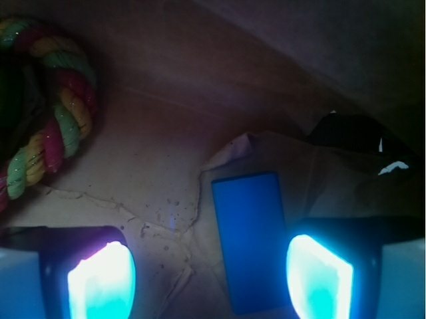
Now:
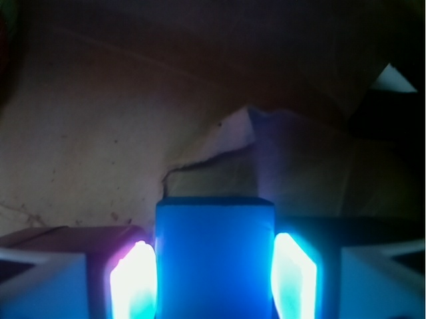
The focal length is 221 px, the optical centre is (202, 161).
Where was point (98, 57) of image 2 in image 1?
[153, 104]
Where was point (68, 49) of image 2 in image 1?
[133, 99]
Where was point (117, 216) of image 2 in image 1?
[170, 201]
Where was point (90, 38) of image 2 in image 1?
[147, 91]
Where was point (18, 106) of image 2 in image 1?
[104, 136]
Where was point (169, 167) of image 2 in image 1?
[201, 169]
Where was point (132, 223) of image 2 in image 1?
[181, 205]
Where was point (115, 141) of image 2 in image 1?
[167, 156]
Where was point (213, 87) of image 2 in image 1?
[225, 119]
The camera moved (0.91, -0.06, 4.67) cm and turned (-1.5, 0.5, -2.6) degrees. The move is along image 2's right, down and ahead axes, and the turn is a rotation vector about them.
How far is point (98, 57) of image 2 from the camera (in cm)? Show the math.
Same point in image 1: (153, 104)
Lens distortion: too large to triangulate
Depth ≈ 7.2 cm
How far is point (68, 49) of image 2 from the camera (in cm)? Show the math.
Same point in image 1: (133, 99)
Lens distortion: too large to triangulate
Depth ≈ 7.2 cm
